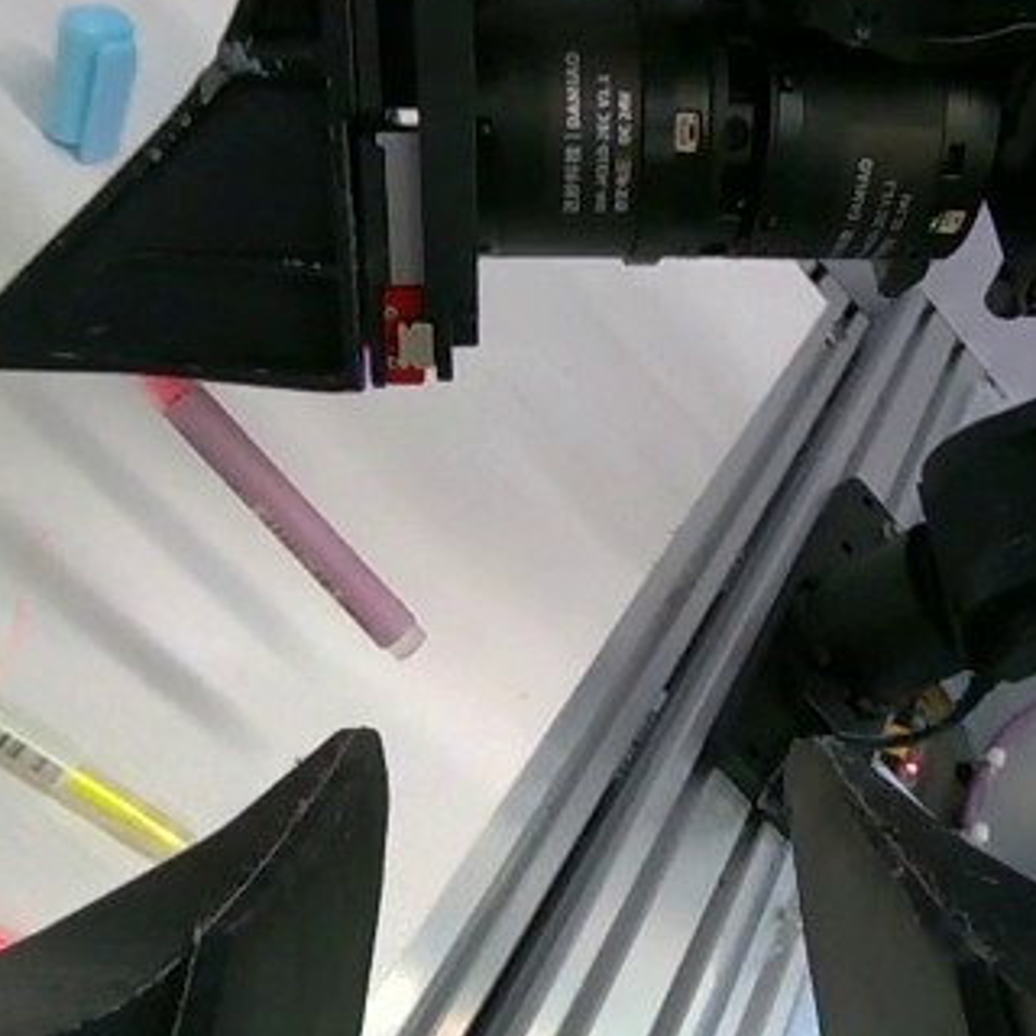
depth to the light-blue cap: 378 mm
